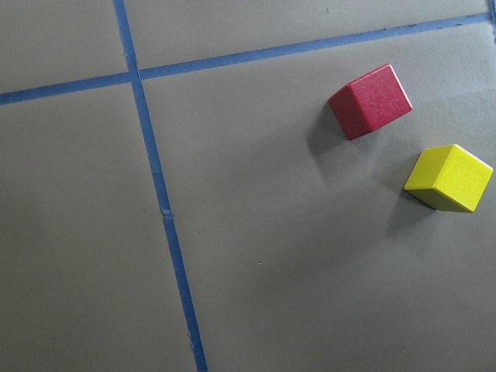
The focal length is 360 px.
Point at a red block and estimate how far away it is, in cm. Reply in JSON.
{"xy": [374, 100], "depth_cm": 32.6}
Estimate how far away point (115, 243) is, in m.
0.334
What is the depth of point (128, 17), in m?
0.341
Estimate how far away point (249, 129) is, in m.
0.356
